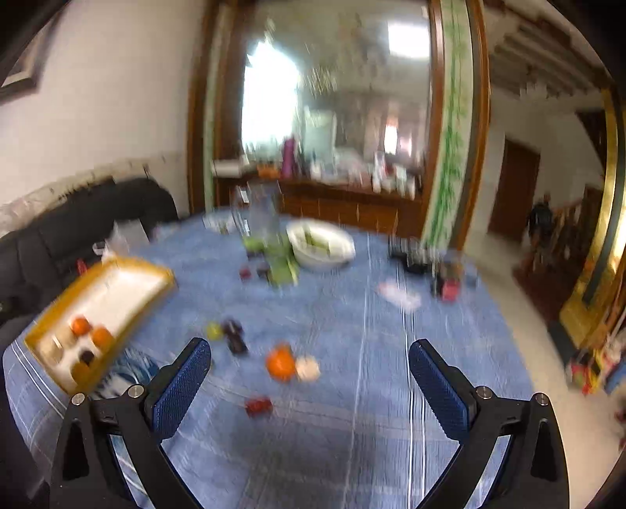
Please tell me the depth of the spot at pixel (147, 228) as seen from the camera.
107 cm
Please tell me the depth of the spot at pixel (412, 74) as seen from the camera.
89 cm
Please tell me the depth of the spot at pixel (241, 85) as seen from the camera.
119 cm
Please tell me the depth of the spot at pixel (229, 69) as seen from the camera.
104 cm
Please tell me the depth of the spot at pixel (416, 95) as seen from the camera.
95 cm
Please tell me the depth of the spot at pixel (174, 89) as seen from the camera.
116 cm
